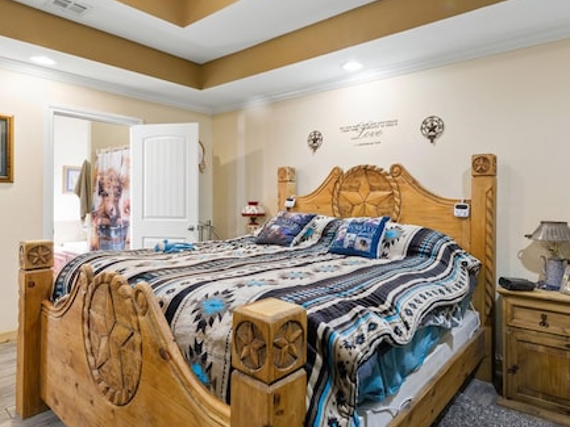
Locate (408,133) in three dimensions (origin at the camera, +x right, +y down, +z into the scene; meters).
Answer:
(1.05, -0.68, 3.10)

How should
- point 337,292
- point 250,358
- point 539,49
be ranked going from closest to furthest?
1. point 250,358
2. point 337,292
3. point 539,49

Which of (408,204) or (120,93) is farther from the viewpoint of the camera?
(120,93)

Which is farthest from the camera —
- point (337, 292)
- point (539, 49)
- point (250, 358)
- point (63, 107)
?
point (63, 107)

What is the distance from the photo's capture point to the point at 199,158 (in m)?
4.29

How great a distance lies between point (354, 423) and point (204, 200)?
3799mm

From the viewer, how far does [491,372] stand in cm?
248

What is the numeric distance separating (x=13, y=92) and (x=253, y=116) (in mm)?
2190

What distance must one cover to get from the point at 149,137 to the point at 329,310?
330 cm

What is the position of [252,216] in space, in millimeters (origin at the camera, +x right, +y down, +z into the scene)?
(-342, 23, 4046)

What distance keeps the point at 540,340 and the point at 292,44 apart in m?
2.78

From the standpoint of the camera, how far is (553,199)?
95.3 inches

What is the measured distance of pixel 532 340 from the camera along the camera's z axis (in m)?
2.08

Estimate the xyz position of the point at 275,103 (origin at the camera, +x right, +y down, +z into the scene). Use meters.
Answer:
(-0.09, -1.22, 4.10)

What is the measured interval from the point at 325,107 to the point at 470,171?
154 cm

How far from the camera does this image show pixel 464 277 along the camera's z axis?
88.5 inches

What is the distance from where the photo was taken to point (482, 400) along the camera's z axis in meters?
2.24

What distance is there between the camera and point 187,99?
434 centimetres

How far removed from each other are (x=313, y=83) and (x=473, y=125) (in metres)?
1.58

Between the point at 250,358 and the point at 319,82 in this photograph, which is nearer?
the point at 250,358

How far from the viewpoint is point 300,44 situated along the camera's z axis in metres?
3.09

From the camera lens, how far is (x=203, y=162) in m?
4.63
